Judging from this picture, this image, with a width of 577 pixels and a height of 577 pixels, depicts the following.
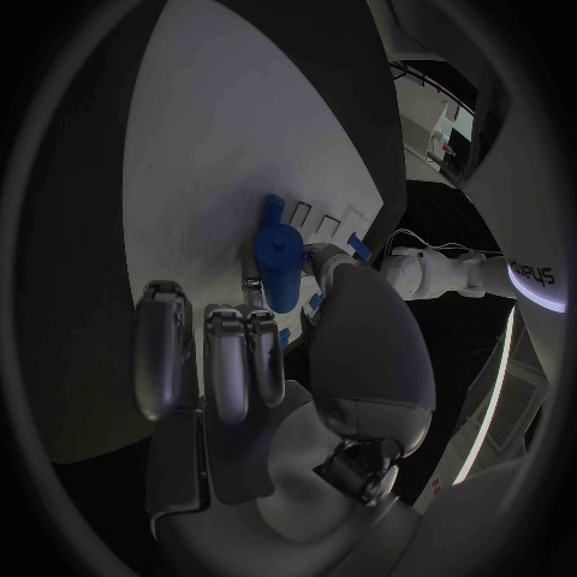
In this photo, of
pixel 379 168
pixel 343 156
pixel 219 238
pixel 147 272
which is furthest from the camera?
pixel 379 168

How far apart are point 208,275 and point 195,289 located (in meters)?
0.014

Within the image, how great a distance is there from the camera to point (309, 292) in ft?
0.952

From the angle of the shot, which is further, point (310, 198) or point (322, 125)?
point (310, 198)

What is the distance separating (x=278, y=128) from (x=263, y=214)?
51 millimetres

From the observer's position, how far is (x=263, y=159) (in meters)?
0.093

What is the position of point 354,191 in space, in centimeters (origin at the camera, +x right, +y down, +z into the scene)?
(9.1, -10.1, 18.7)

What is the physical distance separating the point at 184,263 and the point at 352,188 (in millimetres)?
196

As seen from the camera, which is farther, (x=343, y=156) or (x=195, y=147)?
(x=343, y=156)

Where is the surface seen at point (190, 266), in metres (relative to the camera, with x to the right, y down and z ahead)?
(-0.067, -0.012, 0.103)

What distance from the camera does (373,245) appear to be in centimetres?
42.9

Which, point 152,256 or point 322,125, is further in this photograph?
point 322,125

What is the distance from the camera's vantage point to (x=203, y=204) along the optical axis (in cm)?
8.6

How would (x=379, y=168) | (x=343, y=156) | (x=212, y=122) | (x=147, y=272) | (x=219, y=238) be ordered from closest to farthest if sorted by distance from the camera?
(x=212, y=122)
(x=147, y=272)
(x=219, y=238)
(x=343, y=156)
(x=379, y=168)

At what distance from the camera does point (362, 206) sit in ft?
0.749

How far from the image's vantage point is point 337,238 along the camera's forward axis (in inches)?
8.83

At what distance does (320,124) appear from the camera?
99 millimetres

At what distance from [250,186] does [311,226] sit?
2.68 inches

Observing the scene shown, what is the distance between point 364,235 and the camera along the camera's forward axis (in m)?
0.319

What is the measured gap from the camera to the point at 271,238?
11.2cm

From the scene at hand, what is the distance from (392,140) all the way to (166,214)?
28.8cm

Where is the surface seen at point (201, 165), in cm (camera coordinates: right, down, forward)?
(-4.5, -5.3, 7.1)

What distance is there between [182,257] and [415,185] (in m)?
1.560
